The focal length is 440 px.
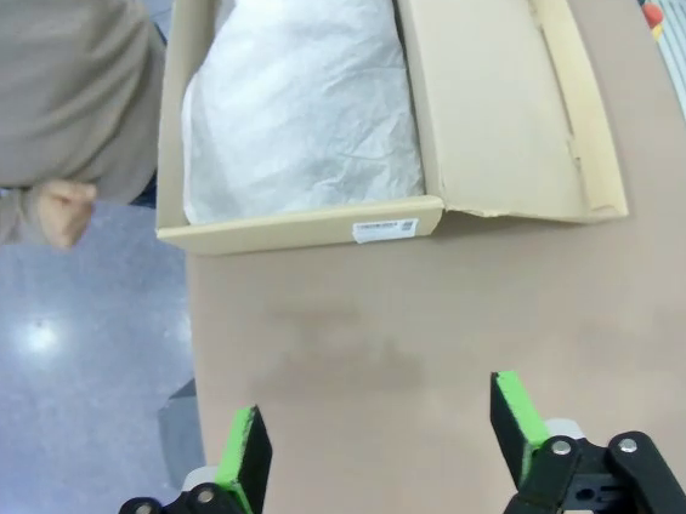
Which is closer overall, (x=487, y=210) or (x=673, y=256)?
(x=487, y=210)

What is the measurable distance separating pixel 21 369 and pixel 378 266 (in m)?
1.577

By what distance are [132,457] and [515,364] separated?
1.332 m

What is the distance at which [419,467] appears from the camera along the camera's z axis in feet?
1.262

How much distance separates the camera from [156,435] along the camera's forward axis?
4.079ft

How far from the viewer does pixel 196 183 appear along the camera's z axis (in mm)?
364

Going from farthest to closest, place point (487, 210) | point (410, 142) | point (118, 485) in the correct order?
point (118, 485) → point (410, 142) → point (487, 210)

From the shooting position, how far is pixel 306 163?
35.4cm

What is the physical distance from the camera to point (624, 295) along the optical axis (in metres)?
0.393

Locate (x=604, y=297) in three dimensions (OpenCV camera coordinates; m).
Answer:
(0.267, 0.039, 0.394)

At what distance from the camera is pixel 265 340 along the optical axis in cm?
40.8

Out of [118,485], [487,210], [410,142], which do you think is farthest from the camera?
[118,485]

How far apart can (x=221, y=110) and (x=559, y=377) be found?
40.4 centimetres

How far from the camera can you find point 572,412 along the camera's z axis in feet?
1.253

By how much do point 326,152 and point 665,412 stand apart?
0.452m

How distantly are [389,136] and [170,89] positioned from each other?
193 mm

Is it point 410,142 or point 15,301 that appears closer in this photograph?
point 410,142

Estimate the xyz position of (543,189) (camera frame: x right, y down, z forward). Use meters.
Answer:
(0.179, -0.062, 0.363)

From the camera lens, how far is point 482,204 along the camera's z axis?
1.031 ft

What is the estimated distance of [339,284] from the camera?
411 millimetres

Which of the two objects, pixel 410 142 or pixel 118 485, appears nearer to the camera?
pixel 410 142

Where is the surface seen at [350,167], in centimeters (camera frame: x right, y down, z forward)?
(0.6, -7.3, 35.5)

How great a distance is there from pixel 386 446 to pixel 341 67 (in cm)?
35.1
